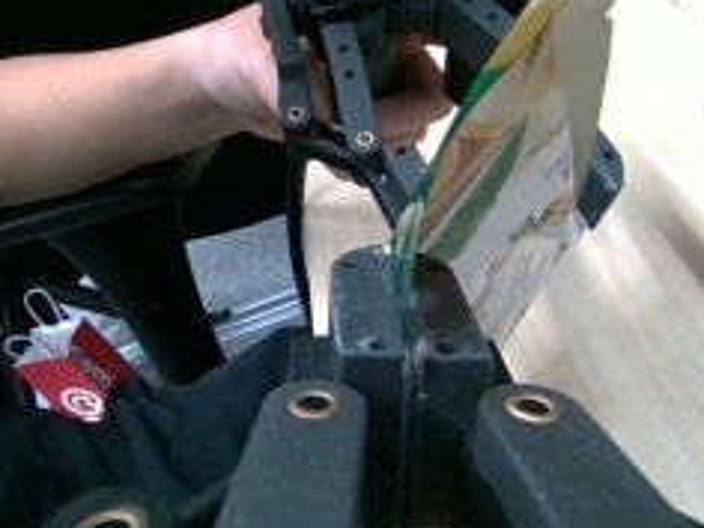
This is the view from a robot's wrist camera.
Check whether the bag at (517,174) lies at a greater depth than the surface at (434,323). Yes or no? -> Yes
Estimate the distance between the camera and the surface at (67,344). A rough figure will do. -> 121 cm
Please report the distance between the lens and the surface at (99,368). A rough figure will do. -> 125 cm
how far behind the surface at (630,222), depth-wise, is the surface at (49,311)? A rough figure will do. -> 100 cm
